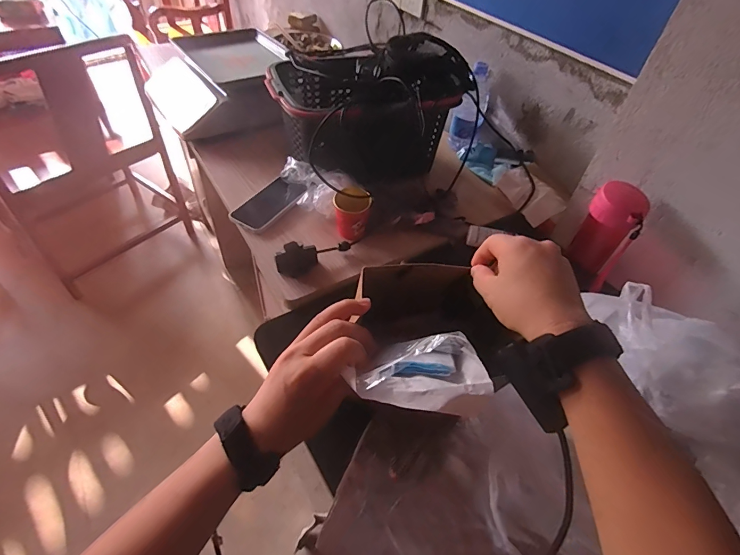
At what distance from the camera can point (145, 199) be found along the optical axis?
6.146ft

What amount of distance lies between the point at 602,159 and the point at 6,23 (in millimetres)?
2026

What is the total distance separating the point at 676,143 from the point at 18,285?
79.50 inches

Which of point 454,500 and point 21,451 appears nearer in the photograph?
point 454,500

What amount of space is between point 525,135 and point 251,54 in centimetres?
72.7

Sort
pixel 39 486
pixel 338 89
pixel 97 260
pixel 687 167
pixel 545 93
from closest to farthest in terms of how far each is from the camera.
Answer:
pixel 687 167
pixel 545 93
pixel 338 89
pixel 39 486
pixel 97 260

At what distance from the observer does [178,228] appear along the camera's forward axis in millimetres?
1771

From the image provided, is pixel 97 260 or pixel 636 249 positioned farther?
pixel 97 260

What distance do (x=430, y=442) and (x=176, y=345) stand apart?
121.1 cm

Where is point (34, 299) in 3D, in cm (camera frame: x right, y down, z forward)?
(-126.4, 8.3, 148.1)

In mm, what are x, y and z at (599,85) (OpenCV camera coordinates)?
(417, -349, 715)

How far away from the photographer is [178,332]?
1.461m

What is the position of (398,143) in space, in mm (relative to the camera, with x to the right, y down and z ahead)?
(55, -259, 761)

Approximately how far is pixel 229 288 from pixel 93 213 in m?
0.805

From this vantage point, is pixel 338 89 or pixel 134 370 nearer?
pixel 338 89

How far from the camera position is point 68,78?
1133 mm

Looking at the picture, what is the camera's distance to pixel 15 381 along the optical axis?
4.228 feet

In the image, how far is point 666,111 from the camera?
1.825ft

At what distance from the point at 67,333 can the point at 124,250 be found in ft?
1.249

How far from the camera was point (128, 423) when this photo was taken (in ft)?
4.064

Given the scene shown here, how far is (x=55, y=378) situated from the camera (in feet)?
4.226

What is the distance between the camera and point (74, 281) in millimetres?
1515

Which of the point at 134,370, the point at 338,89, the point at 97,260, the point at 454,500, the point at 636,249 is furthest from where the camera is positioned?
the point at 97,260
